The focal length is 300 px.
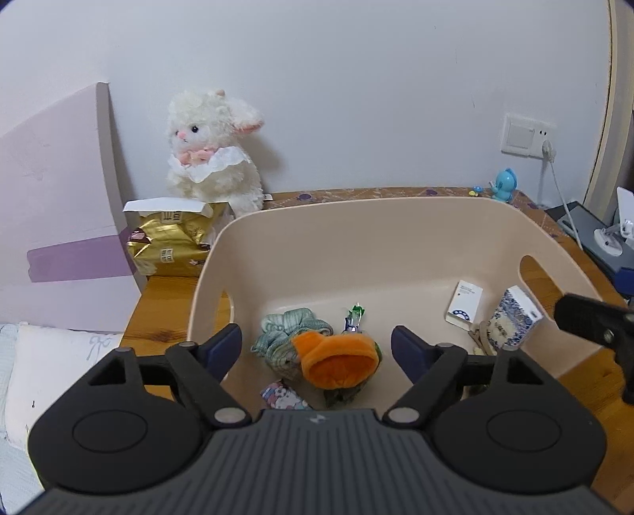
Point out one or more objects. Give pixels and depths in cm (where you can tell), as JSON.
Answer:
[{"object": "small green-topped wrapper", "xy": [355, 317]}, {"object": "green scrunchie", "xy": [293, 331]}, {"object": "white box", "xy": [464, 304], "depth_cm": 30.0}, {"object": "beige bin", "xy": [396, 246], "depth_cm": 30.3}, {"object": "bench", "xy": [159, 317], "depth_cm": 32.7}, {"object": "blue patterned carton", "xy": [513, 321], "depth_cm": 23.4}]

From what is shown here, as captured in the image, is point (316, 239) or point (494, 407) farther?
point (316, 239)

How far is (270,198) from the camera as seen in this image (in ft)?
1.801

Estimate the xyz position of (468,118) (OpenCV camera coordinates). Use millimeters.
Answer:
(302, -283, 494)

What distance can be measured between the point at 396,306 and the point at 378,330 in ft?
0.130

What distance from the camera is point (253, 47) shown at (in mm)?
397

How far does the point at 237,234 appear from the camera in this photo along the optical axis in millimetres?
256

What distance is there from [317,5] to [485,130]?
0.412 meters

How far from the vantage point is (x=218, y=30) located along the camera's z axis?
367 millimetres

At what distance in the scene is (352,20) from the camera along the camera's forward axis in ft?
1.237

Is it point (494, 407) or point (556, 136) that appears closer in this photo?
point (494, 407)

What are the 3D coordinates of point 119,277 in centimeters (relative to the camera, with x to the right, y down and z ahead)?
(-42.1, 4.0, 52.1)

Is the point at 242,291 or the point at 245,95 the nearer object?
the point at 242,291

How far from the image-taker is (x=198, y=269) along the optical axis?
1.214 feet

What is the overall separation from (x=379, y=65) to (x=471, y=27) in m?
0.215

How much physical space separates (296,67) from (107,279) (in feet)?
1.860

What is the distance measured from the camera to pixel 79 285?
20.47 inches

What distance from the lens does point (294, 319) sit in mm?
281
